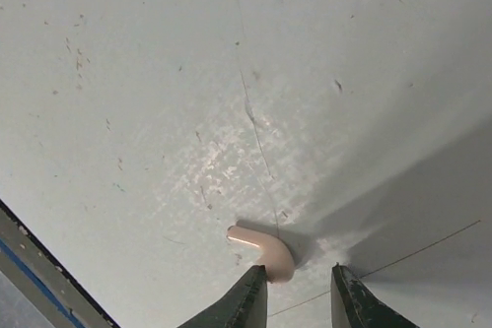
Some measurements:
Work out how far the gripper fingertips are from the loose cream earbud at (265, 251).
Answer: about 21 millimeters
